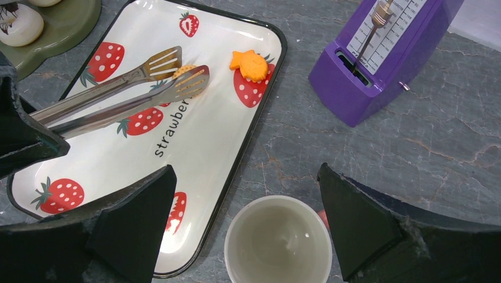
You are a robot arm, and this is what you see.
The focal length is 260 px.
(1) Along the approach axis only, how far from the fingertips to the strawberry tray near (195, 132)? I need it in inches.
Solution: approximately 5.4 in
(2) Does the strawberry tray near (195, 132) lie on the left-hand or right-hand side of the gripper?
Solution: left
